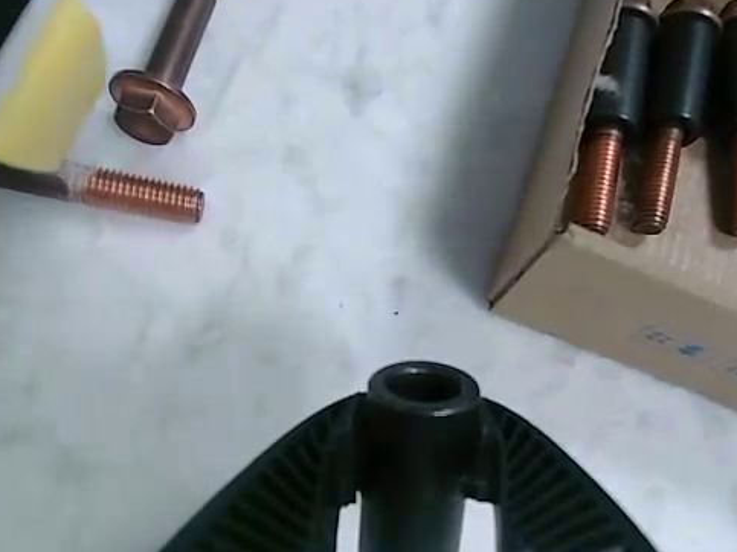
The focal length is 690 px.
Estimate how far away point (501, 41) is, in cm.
21.9
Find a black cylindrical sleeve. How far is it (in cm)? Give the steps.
Position in the image: (415, 503)
Endpoints: (362, 474), (463, 474)
Apparent size = 463 - 362 = 101 px
Physical size ~ 1.8 cm
Distance from the camera = focal length * physical size / apparent size = 690 * 1.8 / 101 = 12.3 cm
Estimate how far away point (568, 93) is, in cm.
19.4
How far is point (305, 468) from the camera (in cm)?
11.0
